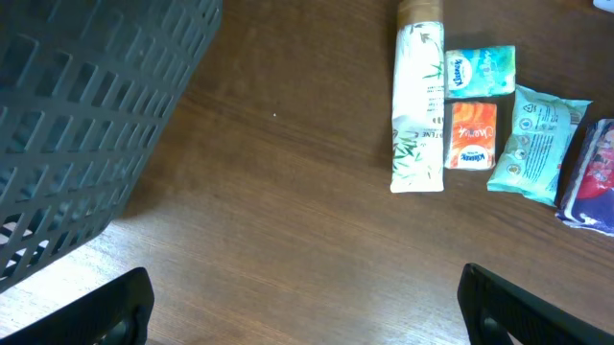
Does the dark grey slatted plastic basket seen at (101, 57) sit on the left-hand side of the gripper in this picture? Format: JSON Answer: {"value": true}
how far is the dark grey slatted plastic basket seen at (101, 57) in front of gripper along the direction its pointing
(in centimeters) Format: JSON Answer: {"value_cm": 14.0}
